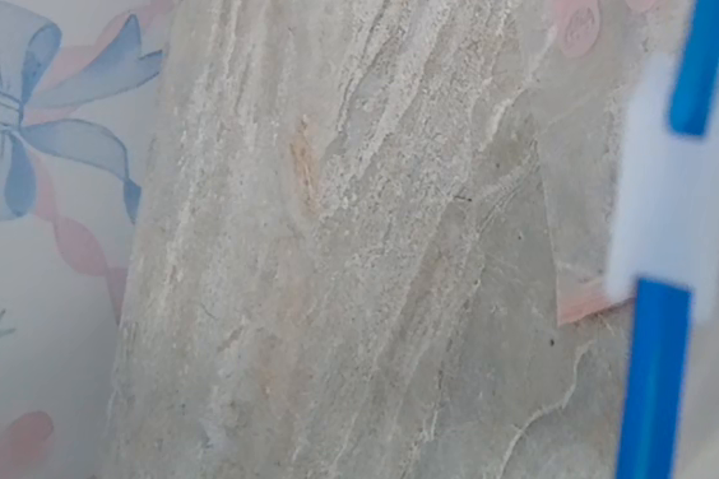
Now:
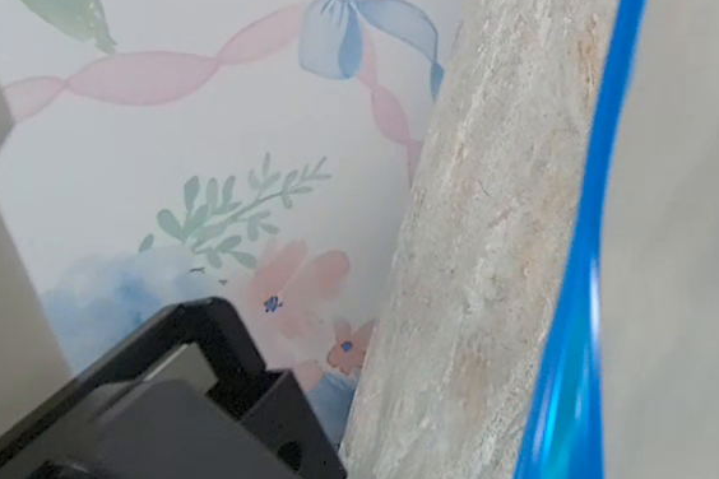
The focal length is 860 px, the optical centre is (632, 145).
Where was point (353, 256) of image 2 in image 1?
[54, 413]
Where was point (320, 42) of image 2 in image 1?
out of view
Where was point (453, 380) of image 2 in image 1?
out of view
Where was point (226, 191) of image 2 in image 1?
out of view
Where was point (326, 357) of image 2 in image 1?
out of view
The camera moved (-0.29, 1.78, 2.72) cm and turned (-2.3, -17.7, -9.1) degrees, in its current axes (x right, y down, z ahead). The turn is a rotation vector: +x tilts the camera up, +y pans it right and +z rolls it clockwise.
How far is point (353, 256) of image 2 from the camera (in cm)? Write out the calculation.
Same point in image 1: (54, 413)
Lens distortion: small, but non-square pixels can throw off triangulation
Depth ≈ 69.3 cm
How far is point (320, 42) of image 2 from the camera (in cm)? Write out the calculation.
Same point in image 1: out of view, so can't triangulate
Depth ≈ 66.6 cm
